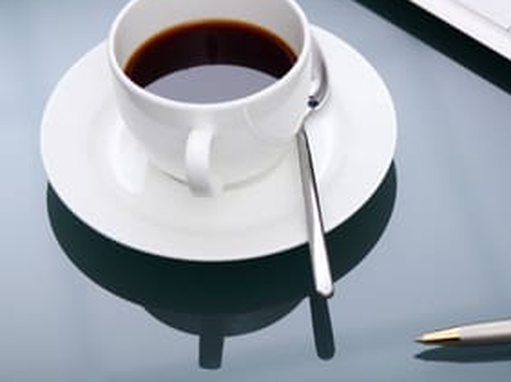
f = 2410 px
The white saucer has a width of 5.2 in.
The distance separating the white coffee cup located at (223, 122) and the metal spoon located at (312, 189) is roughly 2.1 in.
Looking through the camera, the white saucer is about 36.3 in away.
